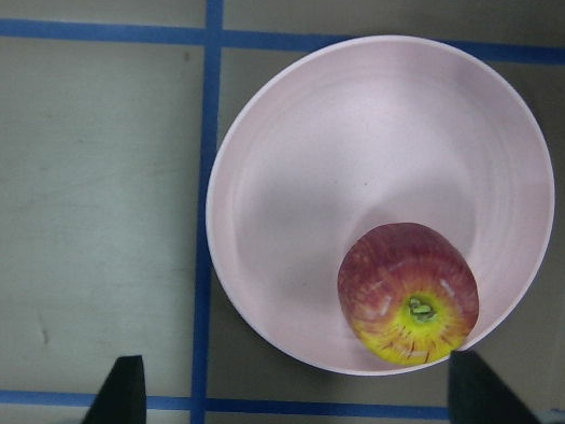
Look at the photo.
Prompt: Sideways and up-down adjustment to point the claw at the bowl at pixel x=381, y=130?
a. 6 cm right / 8 cm up b. 6 cm left / 8 cm up c. 6 cm right / 8 cm down d. 6 cm left / 8 cm down
Response: a. 6 cm right / 8 cm up

Prompt: Figure out whether the apple lies left or right of the hand.
a. left b. right
Response: b. right

Prompt: How far is the bowl in front of your fingers, counting only the direction they point?
a. 15 cm b. 26 cm c. 8 cm
Response: a. 15 cm

